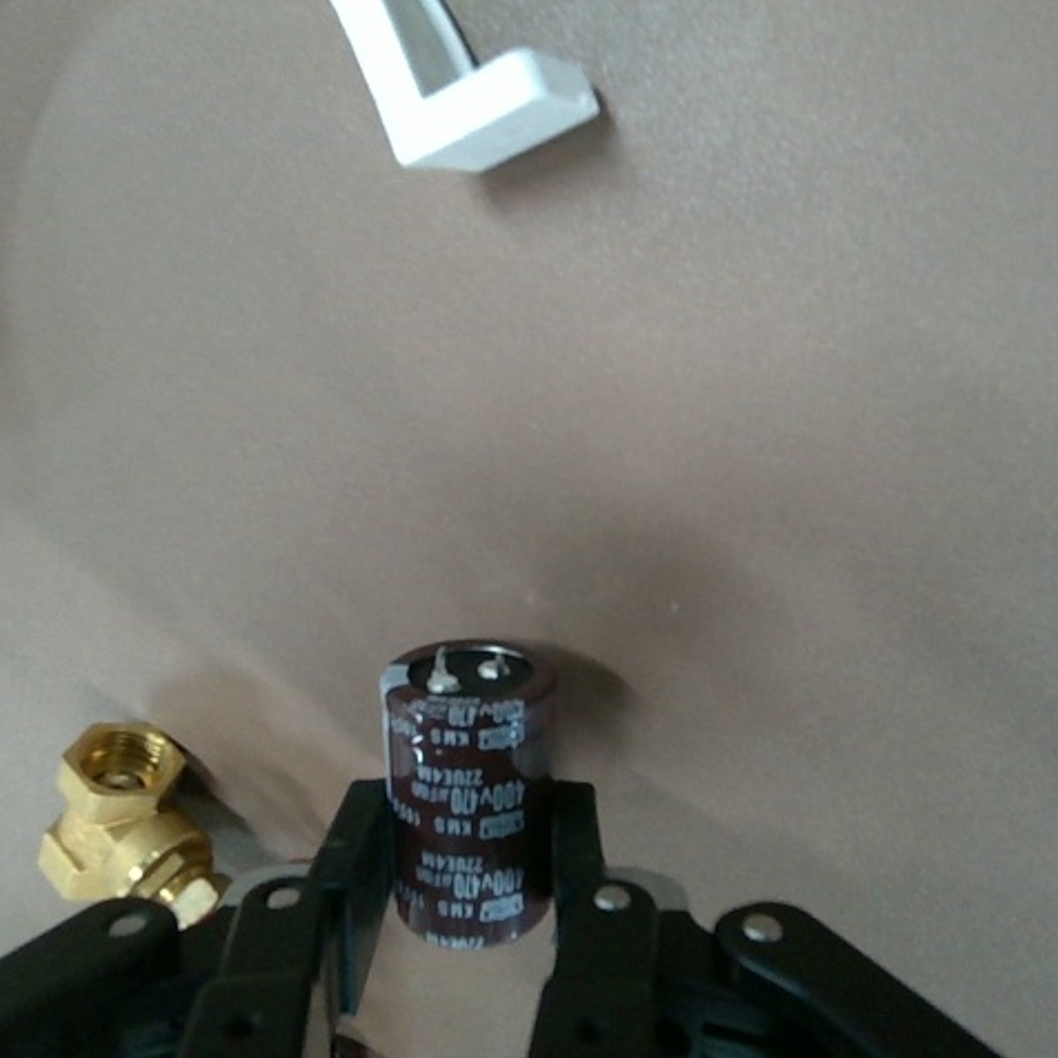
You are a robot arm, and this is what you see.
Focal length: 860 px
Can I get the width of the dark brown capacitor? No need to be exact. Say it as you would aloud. Three centimetres
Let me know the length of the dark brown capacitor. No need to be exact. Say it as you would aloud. Five centimetres
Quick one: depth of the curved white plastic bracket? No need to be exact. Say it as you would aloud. Twelve centimetres
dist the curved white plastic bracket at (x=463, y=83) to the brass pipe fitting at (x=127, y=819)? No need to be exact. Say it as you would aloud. Seventeen centimetres
